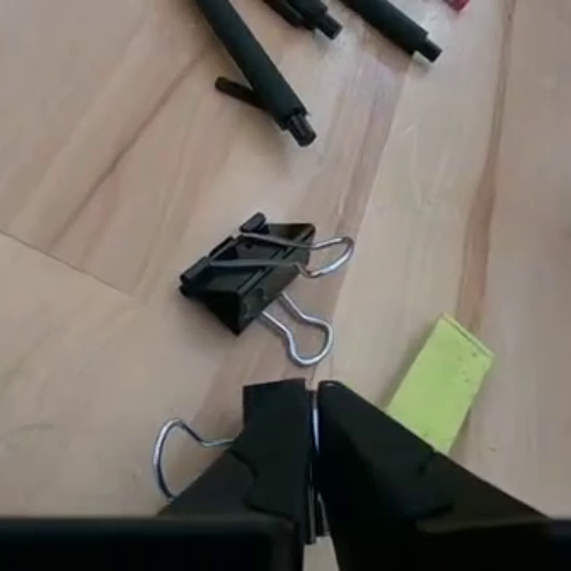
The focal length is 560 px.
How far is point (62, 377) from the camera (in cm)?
12.0
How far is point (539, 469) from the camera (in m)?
0.155
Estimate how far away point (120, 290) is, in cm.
13.5
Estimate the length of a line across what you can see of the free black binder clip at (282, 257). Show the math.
Actual size ≈ 2.9 cm
Edges: (251, 320), (300, 223)
Apparent size = √((300 − 251)² + (320 − 223)²) = 109 px
